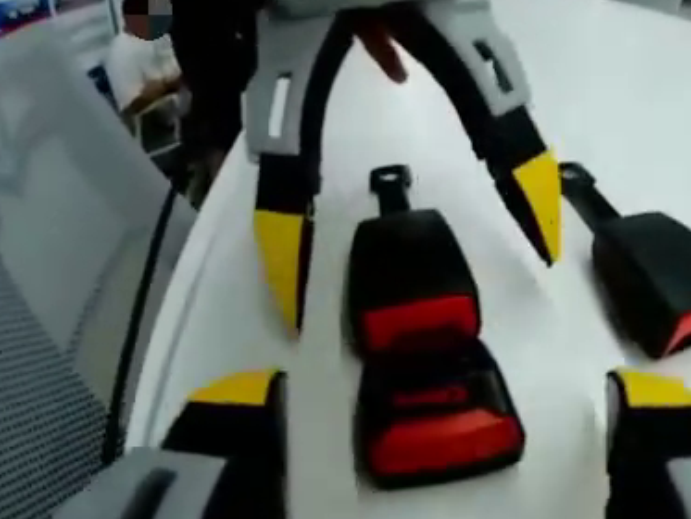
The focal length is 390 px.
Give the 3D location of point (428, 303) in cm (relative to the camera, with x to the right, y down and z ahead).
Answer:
(3.0, 1.6, 14.1)

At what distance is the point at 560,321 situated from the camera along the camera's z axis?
5.96 inches

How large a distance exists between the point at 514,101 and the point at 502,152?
0.075ft

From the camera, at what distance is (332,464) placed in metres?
0.13

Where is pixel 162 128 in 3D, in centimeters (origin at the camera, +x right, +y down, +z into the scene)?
(-88.3, -55.9, 161.3)

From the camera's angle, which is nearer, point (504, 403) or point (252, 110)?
point (504, 403)

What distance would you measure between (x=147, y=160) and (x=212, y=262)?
10.9cm

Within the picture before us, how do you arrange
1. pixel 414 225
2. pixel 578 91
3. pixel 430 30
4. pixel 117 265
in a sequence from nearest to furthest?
pixel 430 30 → pixel 414 225 → pixel 117 265 → pixel 578 91

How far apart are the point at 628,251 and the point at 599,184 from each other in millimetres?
101

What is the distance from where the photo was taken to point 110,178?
24.2 centimetres

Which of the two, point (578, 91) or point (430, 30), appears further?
point (578, 91)

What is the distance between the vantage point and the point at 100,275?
22.9 cm

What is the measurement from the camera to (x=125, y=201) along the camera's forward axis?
0.25 m

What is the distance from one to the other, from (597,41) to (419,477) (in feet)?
2.28

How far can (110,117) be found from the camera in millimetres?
240

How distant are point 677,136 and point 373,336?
313 mm

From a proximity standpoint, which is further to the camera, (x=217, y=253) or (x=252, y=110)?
(x=217, y=253)

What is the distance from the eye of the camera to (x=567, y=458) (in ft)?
0.36

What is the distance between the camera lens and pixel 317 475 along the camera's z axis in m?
0.13

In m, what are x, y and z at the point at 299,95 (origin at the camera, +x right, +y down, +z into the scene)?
(-0.020, -0.064, 0.146)

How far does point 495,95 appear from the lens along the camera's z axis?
139mm

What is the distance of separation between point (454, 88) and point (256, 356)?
0.15 meters

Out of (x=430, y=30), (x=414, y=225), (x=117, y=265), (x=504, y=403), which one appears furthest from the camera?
(x=117, y=265)
